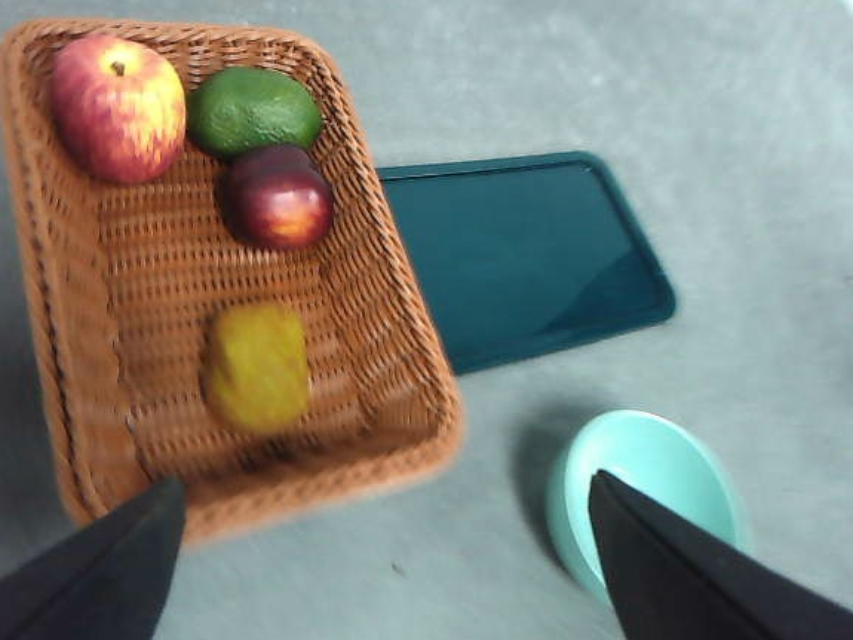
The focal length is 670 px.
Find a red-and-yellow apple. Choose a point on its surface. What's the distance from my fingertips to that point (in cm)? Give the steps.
Where the fingertips would meet: at (394, 492), depth: about 12.3 cm
Red-and-yellow apple: at (119, 106), depth: about 35.2 cm
Ahead = object depth - fingertip depth = 35.2 - 12.3 = 22.9 cm
Right of the fingertips: about -14.1 cm
Down from the fingertips: about -14.6 cm
Straight-line distance = sqrt(ahead^2 + right^2 + down^2) = sqrt(22.9^2 + (-14.1)^2 + (-14.6)^2) = 30.6 cm
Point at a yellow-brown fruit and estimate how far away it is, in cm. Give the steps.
Location: (257, 366)
Opposite edges: (247, 305), (264, 435)
Span in pixels = sqrt((264 - 247)^2 + (435 - 305)^2) = 131 px
Physical span: about 6.7 cm
Distance from the camera = focal length * physical span / span in pixels = 670 * 6.7 / 131 = 34.3 cm
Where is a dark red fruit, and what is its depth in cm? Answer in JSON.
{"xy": [278, 196], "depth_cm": 37.7}
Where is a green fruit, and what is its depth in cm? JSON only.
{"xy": [255, 110], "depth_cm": 40.0}
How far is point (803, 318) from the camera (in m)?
0.600
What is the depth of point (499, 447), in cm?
43.4
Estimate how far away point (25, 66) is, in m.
0.361
